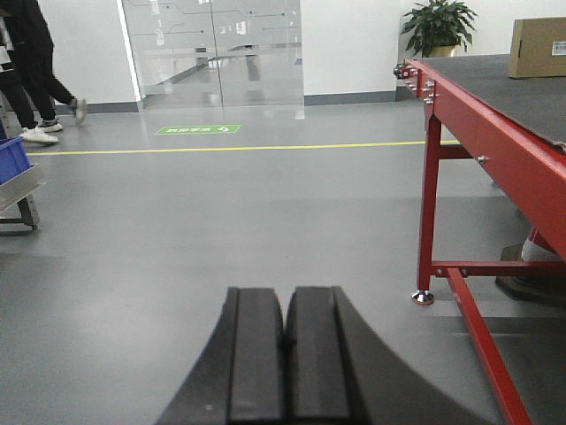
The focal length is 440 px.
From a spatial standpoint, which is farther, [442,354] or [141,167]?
[141,167]

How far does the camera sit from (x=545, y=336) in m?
1.38

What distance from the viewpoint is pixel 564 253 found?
0.56 m

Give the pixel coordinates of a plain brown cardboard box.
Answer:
[539,46]

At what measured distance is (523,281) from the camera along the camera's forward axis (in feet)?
5.19

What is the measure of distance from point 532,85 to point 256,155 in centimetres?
228.6

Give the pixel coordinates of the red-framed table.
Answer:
(495, 133)

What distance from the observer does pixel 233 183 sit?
277.3cm

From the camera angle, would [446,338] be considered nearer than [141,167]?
Yes

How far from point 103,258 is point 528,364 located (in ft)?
5.60

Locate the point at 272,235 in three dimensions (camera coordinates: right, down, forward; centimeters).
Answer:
(-4.5, 18.3, 211.9)

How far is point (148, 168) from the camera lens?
123.83 inches

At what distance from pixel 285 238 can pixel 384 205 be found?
613mm

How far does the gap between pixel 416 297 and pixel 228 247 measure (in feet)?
2.86

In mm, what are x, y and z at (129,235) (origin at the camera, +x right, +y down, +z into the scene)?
(-764, 193, 2204)

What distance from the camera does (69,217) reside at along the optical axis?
2.46 meters

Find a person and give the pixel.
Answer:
(35, 72)

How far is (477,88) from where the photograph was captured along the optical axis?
3.866 ft

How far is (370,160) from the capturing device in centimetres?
301.5

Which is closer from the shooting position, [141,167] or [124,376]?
[124,376]
